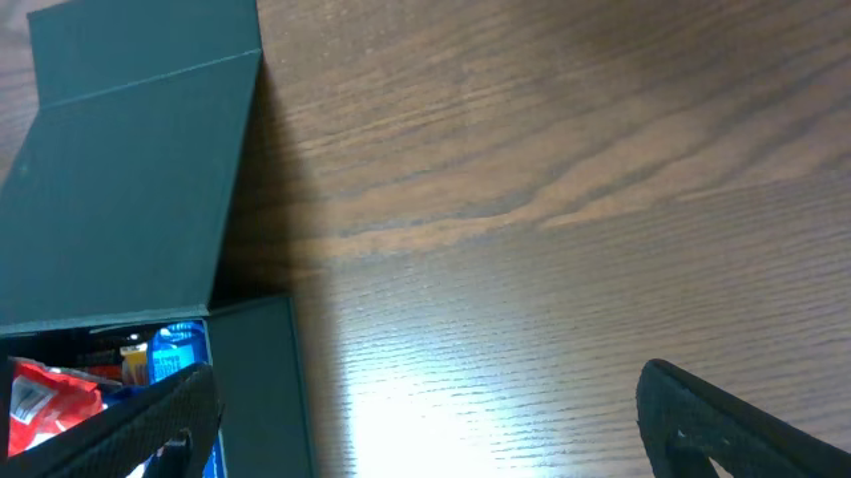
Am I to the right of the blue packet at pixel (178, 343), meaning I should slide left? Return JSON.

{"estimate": true}

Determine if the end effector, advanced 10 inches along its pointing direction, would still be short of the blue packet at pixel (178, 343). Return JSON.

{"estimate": false}

